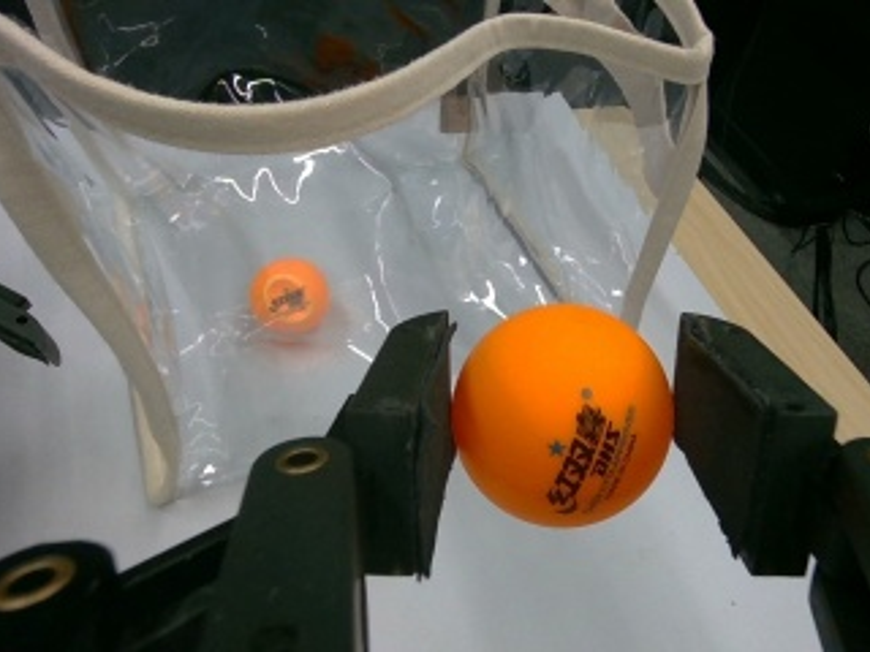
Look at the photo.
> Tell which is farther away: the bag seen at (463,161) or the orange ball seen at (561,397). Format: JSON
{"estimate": "bag"}
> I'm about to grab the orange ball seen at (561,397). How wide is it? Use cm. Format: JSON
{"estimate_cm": 3.1}
